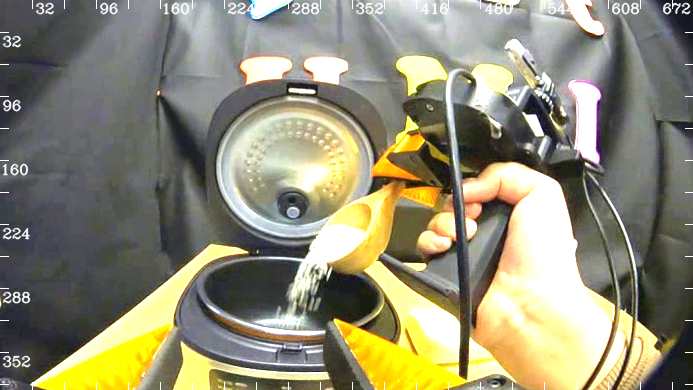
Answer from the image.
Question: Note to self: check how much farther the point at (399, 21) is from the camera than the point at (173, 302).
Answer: I'd say 32.0 cm.

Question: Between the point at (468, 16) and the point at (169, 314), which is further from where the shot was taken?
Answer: The point at (468, 16), I'd say.

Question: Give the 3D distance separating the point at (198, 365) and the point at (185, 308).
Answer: About 6.4 cm apart.

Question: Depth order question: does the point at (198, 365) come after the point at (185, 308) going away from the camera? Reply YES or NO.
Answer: NO

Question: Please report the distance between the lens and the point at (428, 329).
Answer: About 41.1 cm from the camera.

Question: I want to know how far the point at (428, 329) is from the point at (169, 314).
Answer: That's roughly 39.7 cm.

